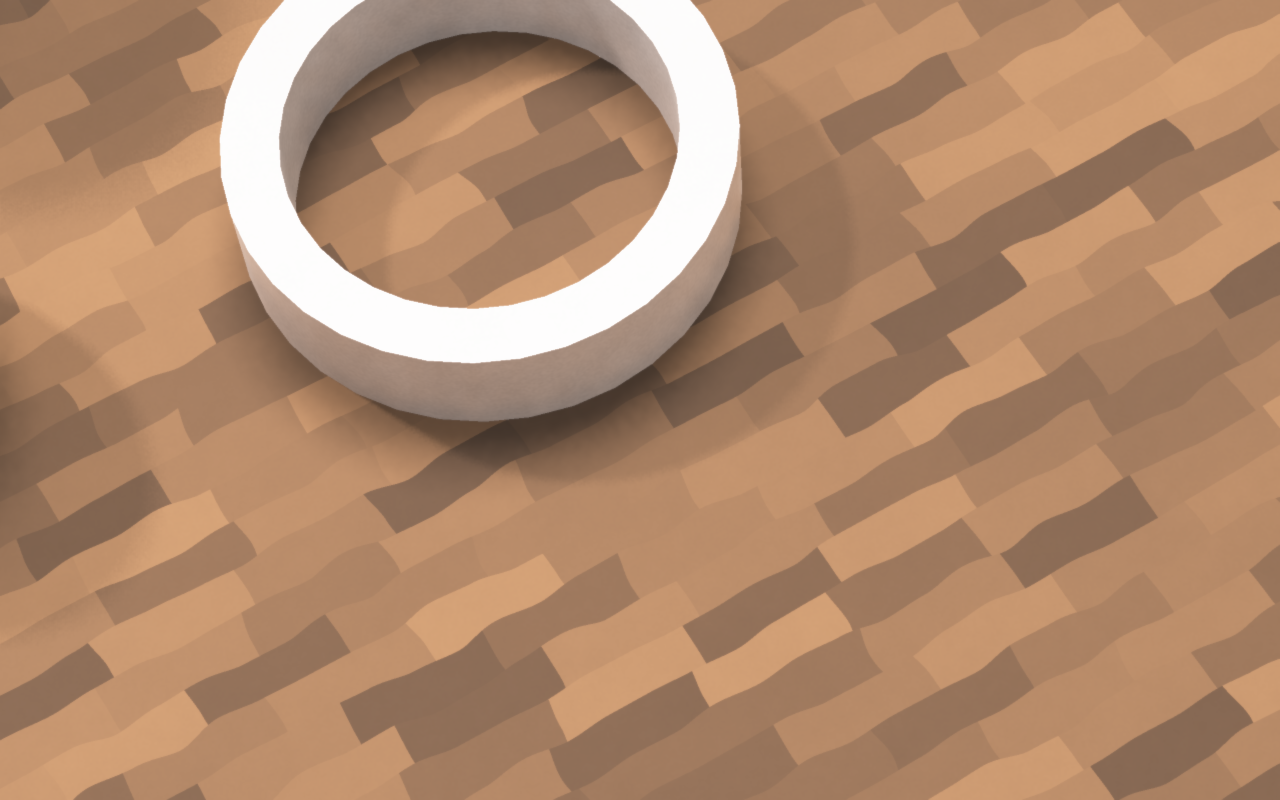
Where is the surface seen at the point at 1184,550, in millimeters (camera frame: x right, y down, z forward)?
(100, 28, 645)

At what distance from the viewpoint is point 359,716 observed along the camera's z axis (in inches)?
25.11

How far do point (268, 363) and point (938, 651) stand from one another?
140 millimetres

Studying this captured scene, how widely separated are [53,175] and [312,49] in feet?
0.20

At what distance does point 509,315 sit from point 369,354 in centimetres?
2.7

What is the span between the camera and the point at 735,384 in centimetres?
66.5

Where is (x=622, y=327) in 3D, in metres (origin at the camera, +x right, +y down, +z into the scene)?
(-0.003, -0.013, 0.648)

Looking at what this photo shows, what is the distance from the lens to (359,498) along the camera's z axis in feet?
2.16

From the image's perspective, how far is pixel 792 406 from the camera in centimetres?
66.2

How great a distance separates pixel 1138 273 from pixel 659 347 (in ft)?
0.30

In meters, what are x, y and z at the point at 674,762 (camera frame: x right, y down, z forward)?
(0.006, 0.065, 0.631)

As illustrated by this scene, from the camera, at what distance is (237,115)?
669mm

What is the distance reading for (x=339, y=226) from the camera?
0.68 meters

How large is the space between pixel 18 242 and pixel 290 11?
7.0cm

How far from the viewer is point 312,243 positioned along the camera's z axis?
2.150 feet

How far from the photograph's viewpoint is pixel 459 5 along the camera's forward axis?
0.69 meters

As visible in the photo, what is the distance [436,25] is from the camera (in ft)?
2.29

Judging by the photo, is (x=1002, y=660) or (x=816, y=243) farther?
(x=816, y=243)

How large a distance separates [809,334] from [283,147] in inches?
4.19

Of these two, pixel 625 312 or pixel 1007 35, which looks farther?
pixel 1007 35
